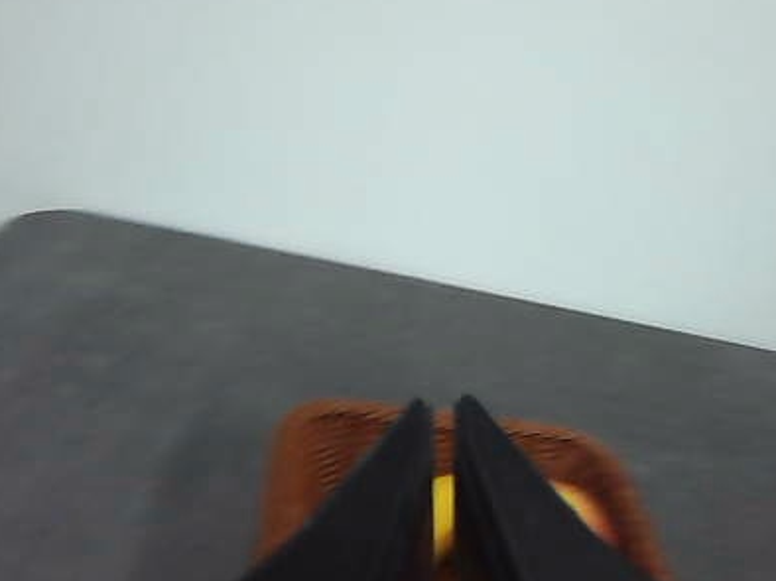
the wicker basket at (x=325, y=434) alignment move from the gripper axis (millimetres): 66 left; 219 down
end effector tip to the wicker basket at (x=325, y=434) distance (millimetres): 389
